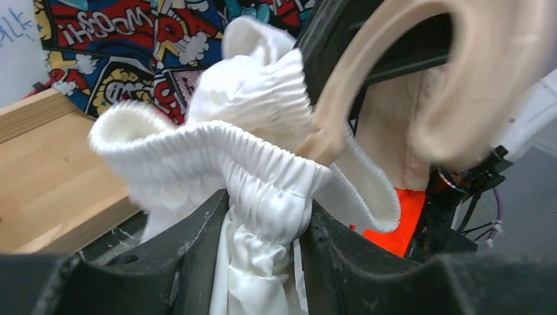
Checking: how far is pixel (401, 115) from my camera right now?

50.6 centimeters.

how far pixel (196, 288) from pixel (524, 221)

65.6 centimeters.

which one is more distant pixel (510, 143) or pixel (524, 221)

Pixel (524, 221).

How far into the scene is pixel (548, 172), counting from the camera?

64.5 centimeters.

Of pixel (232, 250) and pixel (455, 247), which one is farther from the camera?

Pixel (455, 247).

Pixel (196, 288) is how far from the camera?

8.2 centimeters.

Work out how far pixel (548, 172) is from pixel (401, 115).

37.1 centimeters.

